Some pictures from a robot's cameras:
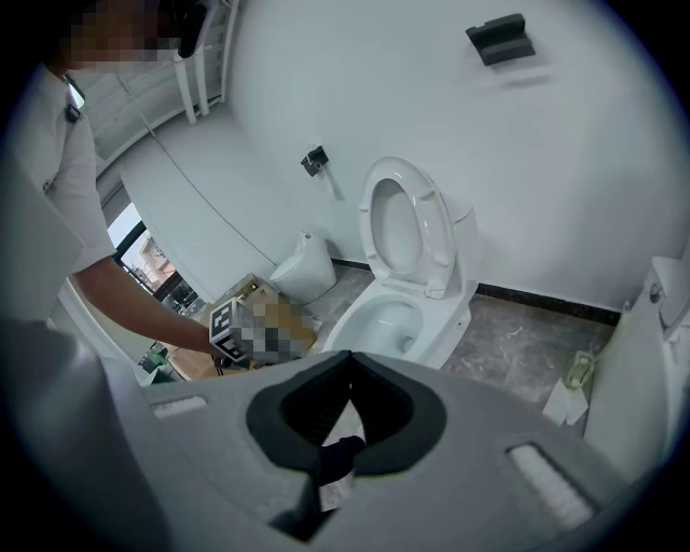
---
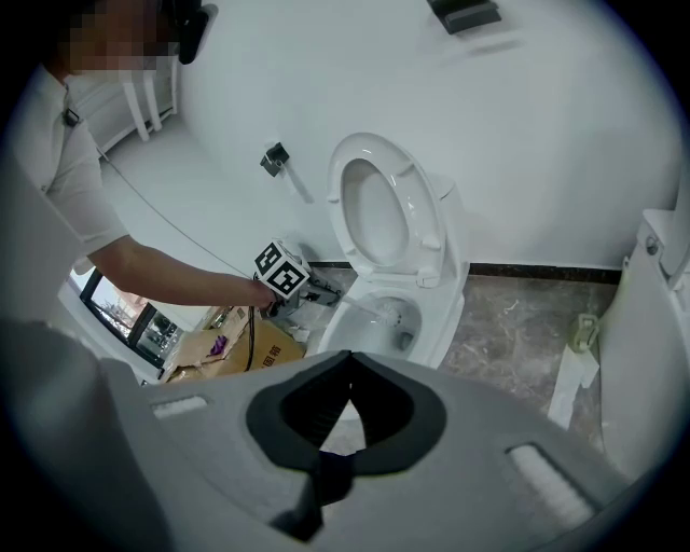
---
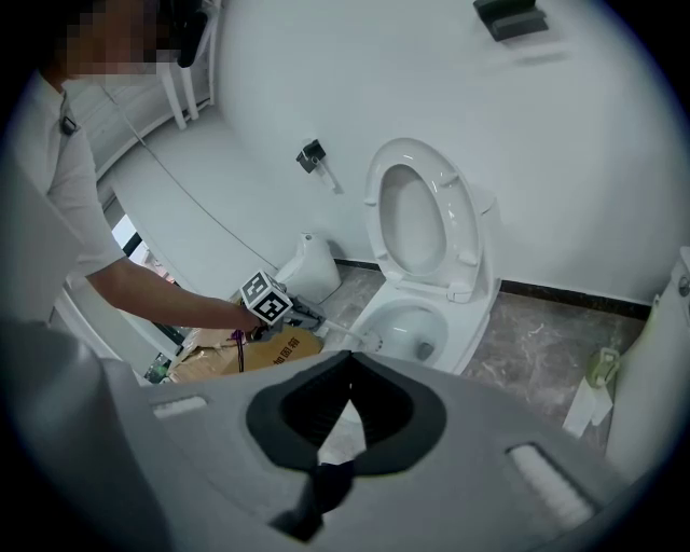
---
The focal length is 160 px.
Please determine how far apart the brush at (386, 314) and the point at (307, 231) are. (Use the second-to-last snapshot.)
approximately 1038 mm
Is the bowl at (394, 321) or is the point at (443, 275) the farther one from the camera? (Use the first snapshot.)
the bowl at (394, 321)
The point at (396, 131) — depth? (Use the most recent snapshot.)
approximately 519 mm
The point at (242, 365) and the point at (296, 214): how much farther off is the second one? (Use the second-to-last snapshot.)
approximately 553 mm
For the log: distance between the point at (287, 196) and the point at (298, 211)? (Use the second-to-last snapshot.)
approximately 140 mm
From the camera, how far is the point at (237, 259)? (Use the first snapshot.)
approximately 1643 mm
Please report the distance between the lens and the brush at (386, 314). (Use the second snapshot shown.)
approximately 611 mm
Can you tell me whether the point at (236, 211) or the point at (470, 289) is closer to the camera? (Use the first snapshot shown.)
the point at (470, 289)
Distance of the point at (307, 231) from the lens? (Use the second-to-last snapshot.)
approximately 1357 mm
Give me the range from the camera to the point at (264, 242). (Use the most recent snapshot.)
approximately 1710 mm
